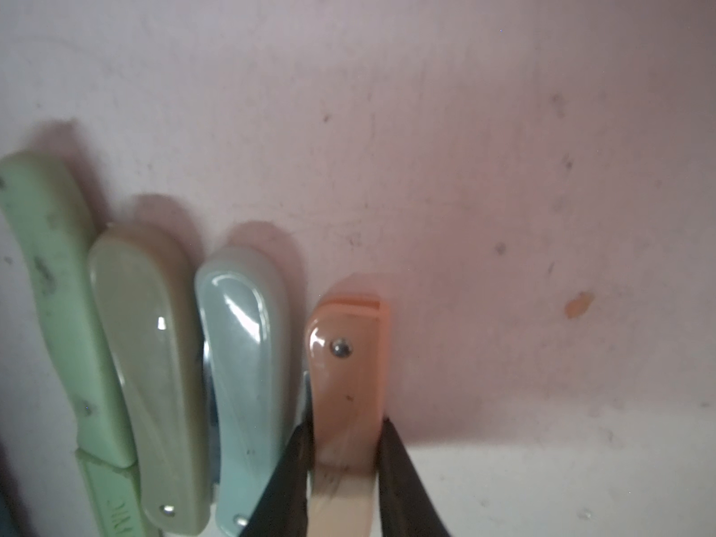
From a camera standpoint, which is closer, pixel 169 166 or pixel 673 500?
pixel 169 166

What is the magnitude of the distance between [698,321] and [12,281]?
18.9cm

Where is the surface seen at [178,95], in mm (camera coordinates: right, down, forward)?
(-41, -37, 68)

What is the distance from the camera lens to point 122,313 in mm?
72

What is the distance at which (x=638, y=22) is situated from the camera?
6.3 cm

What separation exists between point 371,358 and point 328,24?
2.77 inches

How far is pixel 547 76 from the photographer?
0.07 m

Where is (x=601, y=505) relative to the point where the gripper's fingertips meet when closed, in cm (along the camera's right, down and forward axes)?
(8.5, 2.5, 0.9)

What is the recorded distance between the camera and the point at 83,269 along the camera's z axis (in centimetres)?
7.1

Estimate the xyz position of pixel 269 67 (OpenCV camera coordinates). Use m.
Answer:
(-0.019, -0.041, 0.066)

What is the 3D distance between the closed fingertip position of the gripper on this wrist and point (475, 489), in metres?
0.05

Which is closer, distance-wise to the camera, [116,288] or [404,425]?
[116,288]

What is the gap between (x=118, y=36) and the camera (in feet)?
0.21

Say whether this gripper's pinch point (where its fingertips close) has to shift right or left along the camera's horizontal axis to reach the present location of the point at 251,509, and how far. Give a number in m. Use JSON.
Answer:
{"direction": "left", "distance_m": 0.031}

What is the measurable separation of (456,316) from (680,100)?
2.56 inches

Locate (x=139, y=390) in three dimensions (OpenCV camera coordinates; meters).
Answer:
(-0.059, 0.031, 0.080)

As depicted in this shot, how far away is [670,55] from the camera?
64 mm

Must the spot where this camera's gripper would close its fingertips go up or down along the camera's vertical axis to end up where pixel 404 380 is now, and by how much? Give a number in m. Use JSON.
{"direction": "up", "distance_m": 0.020}

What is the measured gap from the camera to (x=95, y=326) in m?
0.07

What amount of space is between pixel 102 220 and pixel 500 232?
102 mm

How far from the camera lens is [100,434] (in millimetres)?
85

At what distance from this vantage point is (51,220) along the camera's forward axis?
0.220 feet

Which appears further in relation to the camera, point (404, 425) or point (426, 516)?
point (404, 425)

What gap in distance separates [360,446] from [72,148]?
0.10 metres

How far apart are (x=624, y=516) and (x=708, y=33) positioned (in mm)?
133
